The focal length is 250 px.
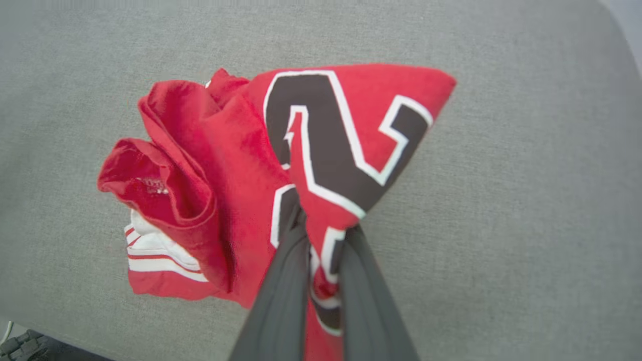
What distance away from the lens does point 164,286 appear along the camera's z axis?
0.610 ft

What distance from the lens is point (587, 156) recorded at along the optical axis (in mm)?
209

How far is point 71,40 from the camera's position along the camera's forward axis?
27.6 cm

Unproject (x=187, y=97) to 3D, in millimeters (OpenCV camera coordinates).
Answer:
(-77, -46, 140)

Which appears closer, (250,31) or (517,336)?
(517,336)

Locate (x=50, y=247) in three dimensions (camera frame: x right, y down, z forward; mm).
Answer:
(-243, 64, 208)

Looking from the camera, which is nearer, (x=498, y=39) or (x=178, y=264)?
(x=178, y=264)

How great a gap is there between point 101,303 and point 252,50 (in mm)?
270

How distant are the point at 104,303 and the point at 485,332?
0.308m

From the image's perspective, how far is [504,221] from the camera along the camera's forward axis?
19.5cm

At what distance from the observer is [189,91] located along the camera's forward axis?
0.465 ft

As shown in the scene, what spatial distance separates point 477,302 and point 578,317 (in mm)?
82

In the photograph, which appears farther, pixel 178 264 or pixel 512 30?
pixel 512 30

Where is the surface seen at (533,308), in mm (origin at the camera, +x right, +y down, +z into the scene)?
(164, 101, 180)

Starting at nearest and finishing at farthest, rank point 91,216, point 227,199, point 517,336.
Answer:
1. point 227,199
2. point 517,336
3. point 91,216

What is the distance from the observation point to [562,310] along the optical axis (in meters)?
0.178

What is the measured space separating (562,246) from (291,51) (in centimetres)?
29.8

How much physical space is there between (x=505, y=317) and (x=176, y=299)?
0.258 m

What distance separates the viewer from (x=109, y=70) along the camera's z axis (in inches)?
9.98

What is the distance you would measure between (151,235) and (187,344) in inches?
3.59

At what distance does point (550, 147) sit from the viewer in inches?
8.34

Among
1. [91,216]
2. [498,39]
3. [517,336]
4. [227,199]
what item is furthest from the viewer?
[498,39]

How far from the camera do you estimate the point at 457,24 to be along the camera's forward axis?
263 mm
